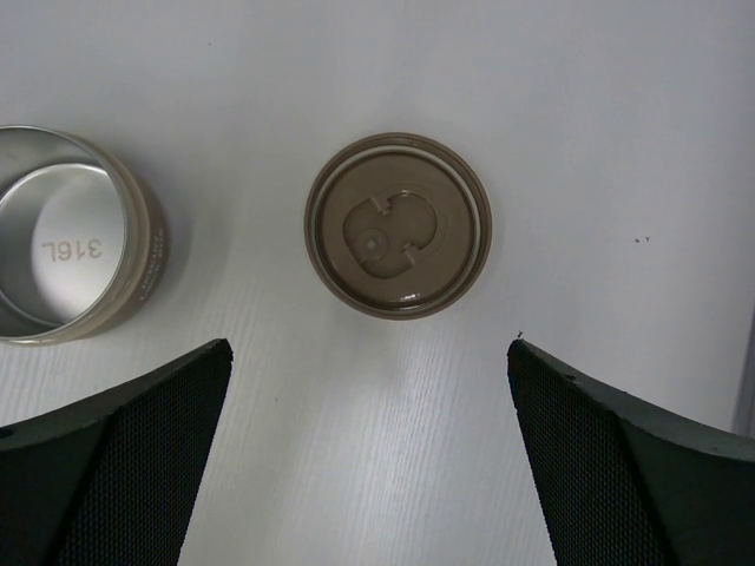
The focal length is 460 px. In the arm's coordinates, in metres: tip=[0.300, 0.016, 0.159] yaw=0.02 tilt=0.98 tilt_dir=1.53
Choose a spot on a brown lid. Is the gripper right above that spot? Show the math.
Brown lid: at (396, 223)
Where the gripper would land: (349, 342)
Gap right in the picture ≈ 0.029 m
Gap up in the picture ≈ 0.075 m
Picture right, in the arm's axes = (cos(yaw), sin(yaw)) = (cos(0.02), sin(0.02)) = (1.000, 0.020)
Picture up, in the arm's axes = (-sin(yaw), cos(yaw)) = (-0.020, 1.000)
Move = gap right · picture right + gap up · picture up = 0.029 · (1.000, 0.020) + 0.075 · (-0.020, 1.000) = (0.028, 0.076) m
Goal = tip + move = (0.300, 0.016) + (0.028, 0.076) = (0.328, 0.092) m
Distance to move = √(0.028² + 0.076²) = 0.081 m
Lined up (within 0.02 m)? 0.081 ≥ 0.02, so no
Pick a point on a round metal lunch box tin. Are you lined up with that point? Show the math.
Round metal lunch box tin: at (83, 226)
Where the gripper would land: (349, 342)
Gap right in the picture ≈ -0.164 m
Gap up in the picture ≈ 0.070 m
Picture right, in the arm's axes = (cos(yaw), sin(yaw)) = (cos(0.02), sin(0.02)) = (1.000, 0.020)
Picture up, in the arm's axes = (-sin(yaw), cos(yaw)) = (-0.020, 1.000)
Move = gap right · picture right + gap up · picture up = -0.164 · (1.000, 0.020) + 0.070 · (-0.020, 1.000) = (-0.165, 0.067) m
Goal = tip + move = (0.300, 0.016) + (-0.165, 0.067) = (0.135, 0.083) m
Distance to move = √((-0.165)² + 0.067²) = 0.178 m
Lined up (within 0.02 m)? 0.178 ≥ 0.02, so no
